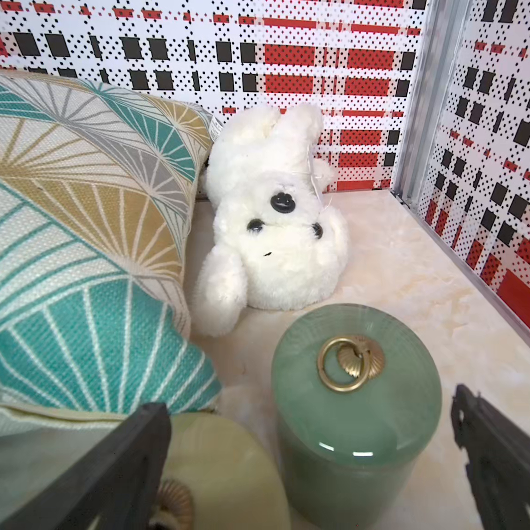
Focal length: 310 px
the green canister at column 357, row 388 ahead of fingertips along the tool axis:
3.5 cm.
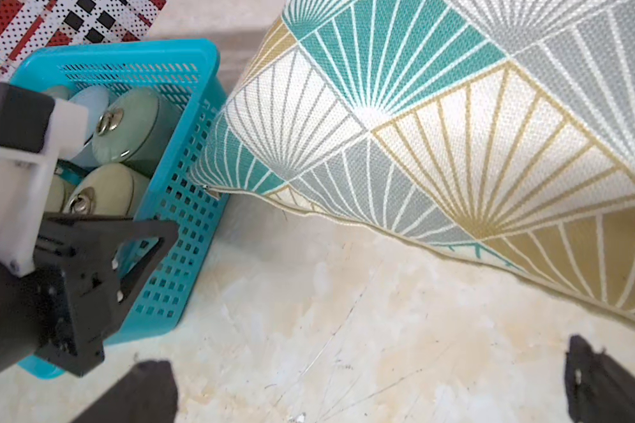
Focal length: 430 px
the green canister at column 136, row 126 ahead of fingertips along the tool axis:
29.6 cm.
